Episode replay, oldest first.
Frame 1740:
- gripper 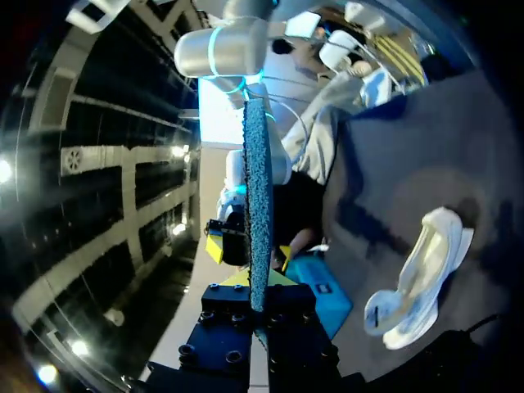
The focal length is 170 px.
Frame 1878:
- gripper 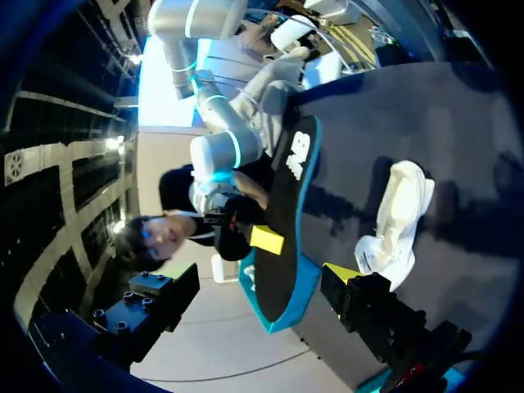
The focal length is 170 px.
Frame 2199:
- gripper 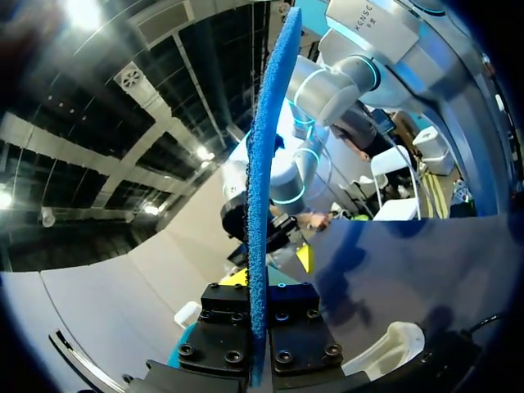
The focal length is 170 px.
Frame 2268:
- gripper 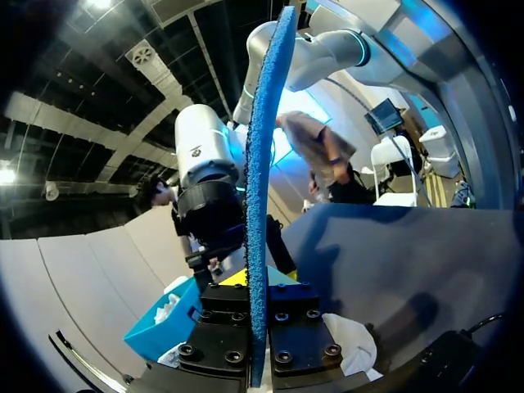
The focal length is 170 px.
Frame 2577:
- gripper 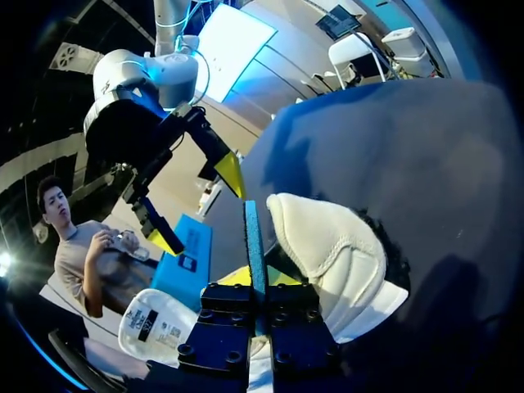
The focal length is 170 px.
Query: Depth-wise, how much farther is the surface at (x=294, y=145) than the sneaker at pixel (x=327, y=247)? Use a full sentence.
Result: Seen from the camera, the surface at (x=294, y=145) lies further off than the sneaker at pixel (x=327, y=247) by about 36.4 centimeters.
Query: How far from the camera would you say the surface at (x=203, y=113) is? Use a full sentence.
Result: The z-distance from the camera to the surface at (x=203, y=113) is 14.7 centimeters.
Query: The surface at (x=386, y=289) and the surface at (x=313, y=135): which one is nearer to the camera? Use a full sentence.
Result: Between the surface at (x=386, y=289) and the surface at (x=313, y=135), the lens is nearest to the surface at (x=386, y=289).
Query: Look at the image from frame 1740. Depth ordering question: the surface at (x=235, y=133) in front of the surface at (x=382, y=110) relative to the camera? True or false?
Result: false
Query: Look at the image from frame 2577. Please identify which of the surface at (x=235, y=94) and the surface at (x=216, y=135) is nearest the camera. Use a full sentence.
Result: Of the surface at (x=235, y=94) and the surface at (x=216, y=135), the camera is closer to the surface at (x=216, y=135).
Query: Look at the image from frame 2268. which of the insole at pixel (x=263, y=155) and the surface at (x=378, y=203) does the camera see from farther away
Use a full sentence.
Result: Of the insole at pixel (x=263, y=155) and the surface at (x=378, y=203), the camera is farther from the surface at (x=378, y=203).
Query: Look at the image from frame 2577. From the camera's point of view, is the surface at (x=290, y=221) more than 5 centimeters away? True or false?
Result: true
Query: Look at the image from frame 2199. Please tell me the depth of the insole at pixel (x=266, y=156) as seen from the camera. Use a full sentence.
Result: The insole at pixel (x=266, y=156) has a depth from the camera of 5.8 centimeters.
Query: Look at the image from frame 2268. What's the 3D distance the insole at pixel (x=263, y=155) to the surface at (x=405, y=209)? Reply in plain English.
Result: Straight-line distance, the insole at pixel (x=263, y=155) to the surface at (x=405, y=209): 44.1 centimeters.
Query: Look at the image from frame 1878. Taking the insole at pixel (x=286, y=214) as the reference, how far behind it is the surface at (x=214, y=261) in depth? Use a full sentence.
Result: Seen from the camera, the surface at (x=214, y=261) lies further off than the insole at pixel (x=286, y=214) by about 212.8 centimeters.
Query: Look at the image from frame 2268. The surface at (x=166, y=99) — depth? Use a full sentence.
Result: By my estimate, the surface at (x=166, y=99) is 334.7 centimeters from the camera.
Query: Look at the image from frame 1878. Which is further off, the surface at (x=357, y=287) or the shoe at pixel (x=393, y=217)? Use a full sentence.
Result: Between the surface at (x=357, y=287) and the shoe at pixel (x=393, y=217), the greater distance from the camera belongs to the shoe at pixel (x=393, y=217).
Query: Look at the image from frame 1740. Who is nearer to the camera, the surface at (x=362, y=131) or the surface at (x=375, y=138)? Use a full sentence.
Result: The surface at (x=362, y=131) and the surface at (x=375, y=138) differ in depth, and the closer of them is the surface at (x=375, y=138).
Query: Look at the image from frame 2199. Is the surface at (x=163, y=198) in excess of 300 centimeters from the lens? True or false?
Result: true
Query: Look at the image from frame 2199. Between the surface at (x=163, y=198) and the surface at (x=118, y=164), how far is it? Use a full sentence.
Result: The straight-line distance between the surface at (x=118, y=164) and the surface at (x=163, y=198) is 279.3 centimeters.
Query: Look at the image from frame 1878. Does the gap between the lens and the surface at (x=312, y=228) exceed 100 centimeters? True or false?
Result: false
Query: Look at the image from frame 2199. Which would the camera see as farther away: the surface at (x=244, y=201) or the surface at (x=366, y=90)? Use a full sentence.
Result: Between the surface at (x=244, y=201) and the surface at (x=366, y=90), the object deeper in the scene is the surface at (x=366, y=90).
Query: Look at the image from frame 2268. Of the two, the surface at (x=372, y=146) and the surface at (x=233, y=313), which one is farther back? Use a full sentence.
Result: Of the two, the surface at (x=372, y=146) and the surface at (x=233, y=313), the farther is the surface at (x=372, y=146).
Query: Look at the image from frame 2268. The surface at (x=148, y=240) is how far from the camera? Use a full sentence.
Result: Seen from the camera, the surface at (x=148, y=240) lies at a depth of 209.7 centimeters.
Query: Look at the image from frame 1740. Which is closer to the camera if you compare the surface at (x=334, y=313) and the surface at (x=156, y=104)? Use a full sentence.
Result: Of the surface at (x=334, y=313) and the surface at (x=156, y=104), the lower depth value goes to the surface at (x=334, y=313).
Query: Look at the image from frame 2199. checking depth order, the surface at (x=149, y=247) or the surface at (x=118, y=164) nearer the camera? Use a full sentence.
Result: Measured from the camera, the closer of the surface at (x=149, y=247) and the surface at (x=118, y=164) is the surface at (x=149, y=247).
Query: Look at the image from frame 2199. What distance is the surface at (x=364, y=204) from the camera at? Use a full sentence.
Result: Along the camera's viewing axis, the surface at (x=364, y=204) is 178.8 centimeters out.
